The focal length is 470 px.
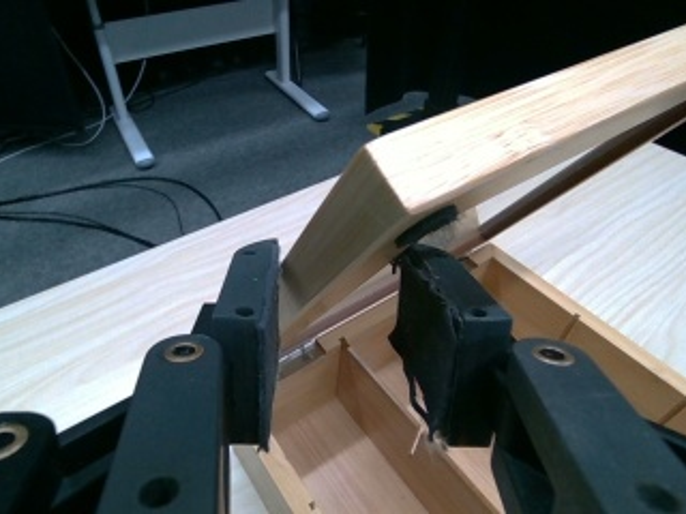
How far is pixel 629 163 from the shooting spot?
60.2 cm

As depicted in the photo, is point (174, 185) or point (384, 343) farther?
point (174, 185)

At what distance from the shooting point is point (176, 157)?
5.742 feet

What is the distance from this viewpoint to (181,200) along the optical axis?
5.105ft

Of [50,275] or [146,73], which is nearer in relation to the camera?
[50,275]

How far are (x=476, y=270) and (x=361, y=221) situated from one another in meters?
0.285

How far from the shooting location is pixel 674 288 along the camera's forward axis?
449 mm

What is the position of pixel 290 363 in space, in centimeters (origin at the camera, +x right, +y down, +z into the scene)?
(-3.3, 6.5, 28.4)

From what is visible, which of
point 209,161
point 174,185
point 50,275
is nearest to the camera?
point 50,275

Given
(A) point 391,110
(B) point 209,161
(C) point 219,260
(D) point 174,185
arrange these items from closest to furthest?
1. (C) point 219,260
2. (D) point 174,185
3. (B) point 209,161
4. (A) point 391,110

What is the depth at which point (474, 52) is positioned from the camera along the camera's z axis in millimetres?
1695

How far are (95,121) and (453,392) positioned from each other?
7.265ft

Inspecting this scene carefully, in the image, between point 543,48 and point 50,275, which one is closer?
point 50,275

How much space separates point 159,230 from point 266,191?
39.1cm

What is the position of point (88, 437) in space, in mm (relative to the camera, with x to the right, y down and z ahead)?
(-36, 25, 62)

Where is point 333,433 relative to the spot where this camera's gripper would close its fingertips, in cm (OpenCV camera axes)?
(-0.6, 11.4, 20.6)

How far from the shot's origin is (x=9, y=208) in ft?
4.823

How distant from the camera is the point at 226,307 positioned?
7.7 cm

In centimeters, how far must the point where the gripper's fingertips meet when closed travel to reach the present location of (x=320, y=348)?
18.2

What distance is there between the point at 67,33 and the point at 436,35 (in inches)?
56.77

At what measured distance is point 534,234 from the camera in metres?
0.493

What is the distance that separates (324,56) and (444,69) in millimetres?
1022

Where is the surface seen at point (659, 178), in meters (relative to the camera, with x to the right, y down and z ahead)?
(0.371, -0.092, 0.581)

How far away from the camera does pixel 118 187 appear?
1592 millimetres

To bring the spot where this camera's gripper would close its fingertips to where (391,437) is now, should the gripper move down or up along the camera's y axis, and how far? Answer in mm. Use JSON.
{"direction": "down", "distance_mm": 105}

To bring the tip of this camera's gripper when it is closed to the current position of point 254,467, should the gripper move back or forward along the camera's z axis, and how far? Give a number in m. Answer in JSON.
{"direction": "forward", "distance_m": 0.155}

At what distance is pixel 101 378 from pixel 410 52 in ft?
5.904
